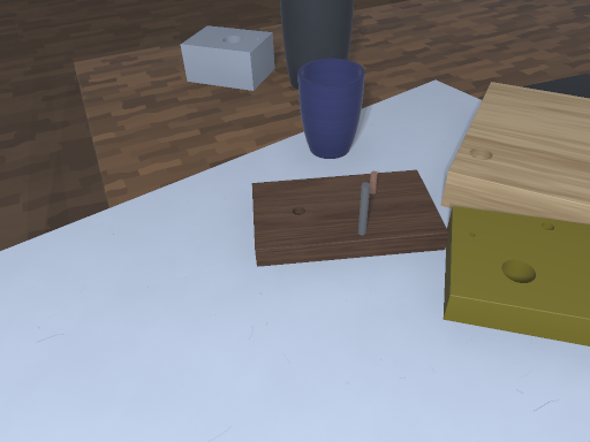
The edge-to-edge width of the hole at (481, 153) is 2.1 cm.
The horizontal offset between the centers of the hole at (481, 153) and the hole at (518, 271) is 14.1 cm.
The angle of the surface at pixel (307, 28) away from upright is 2°.
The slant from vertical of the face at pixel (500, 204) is 0°.
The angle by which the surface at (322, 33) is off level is 88°.
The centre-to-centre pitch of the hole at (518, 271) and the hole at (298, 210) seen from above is 18.5 cm.
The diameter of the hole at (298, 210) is 1.2 cm.
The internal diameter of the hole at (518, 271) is 2.4 cm.
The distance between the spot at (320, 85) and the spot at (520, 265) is 24.1 cm.
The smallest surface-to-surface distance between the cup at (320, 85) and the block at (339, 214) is 5.4 cm.
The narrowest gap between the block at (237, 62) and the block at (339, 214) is 24.6 cm.
